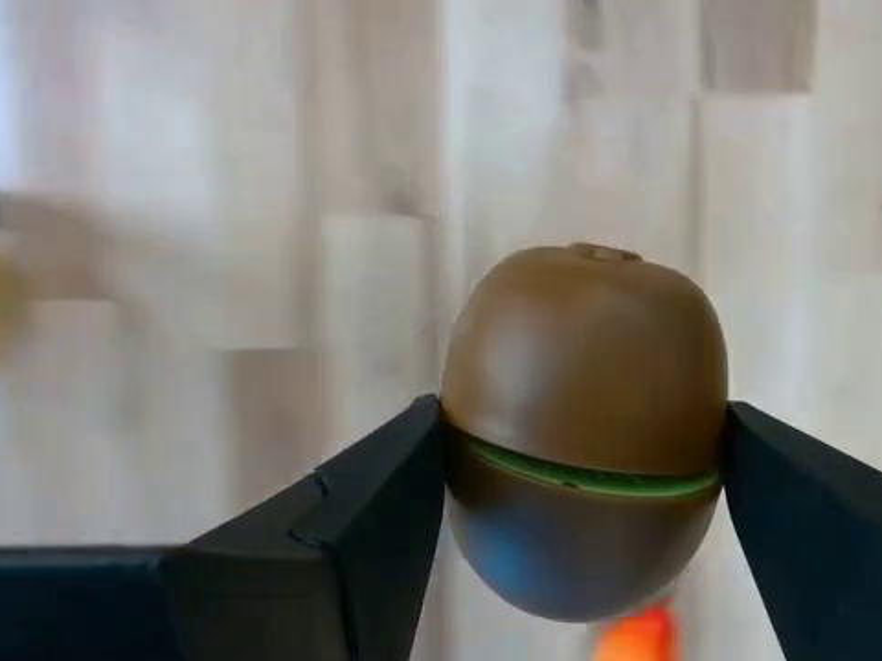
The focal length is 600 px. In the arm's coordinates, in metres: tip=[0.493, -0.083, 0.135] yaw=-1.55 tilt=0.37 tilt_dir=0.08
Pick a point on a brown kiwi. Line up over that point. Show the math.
Brown kiwi: pixel (585, 384)
Spot straight below the gripper: (586, 439)
Error right in the picture ≈ -0.001 m
Error up in the picture ≈ 0.011 m
Picture right, in the arm's axes = (cos(yaw), sin(yaw)) = (cos(-1.55), sin(-1.55)) = (0.021, -1.000)
Picture up, in the arm's axes = (-sin(yaw), cos(yaw)) = (1.000, 0.021)
Move = error right × picture right + error up × picture up = -0.001 × (0.021, -1.000) + 0.011 × (1.000, 0.021) = (0.011, 0.001) m
Goal = tip + move = (0.493, -0.083) + (0.011, 0.001) = (0.504, -0.082) m
Distance to move = √(0.011² + 0.001²) = 0.011 m
Lined up before moving (within 0.02 m)? 0.011 < 0.02, so yes
